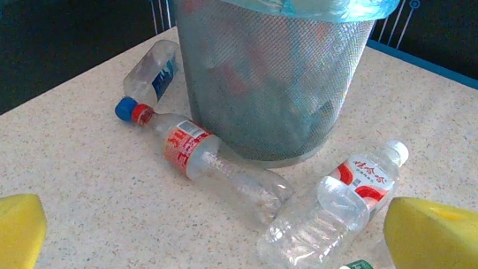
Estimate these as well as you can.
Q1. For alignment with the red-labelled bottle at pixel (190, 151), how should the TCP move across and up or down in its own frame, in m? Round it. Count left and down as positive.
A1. 0.03, 0.18

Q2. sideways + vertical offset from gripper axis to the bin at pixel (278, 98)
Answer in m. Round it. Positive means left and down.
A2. -0.07, 0.10

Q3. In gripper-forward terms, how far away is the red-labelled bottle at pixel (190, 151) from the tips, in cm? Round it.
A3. 27

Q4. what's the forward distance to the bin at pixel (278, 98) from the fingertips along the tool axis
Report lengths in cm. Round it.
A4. 26

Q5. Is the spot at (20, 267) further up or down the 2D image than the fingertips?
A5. down

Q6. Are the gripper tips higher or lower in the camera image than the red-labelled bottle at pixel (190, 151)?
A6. lower

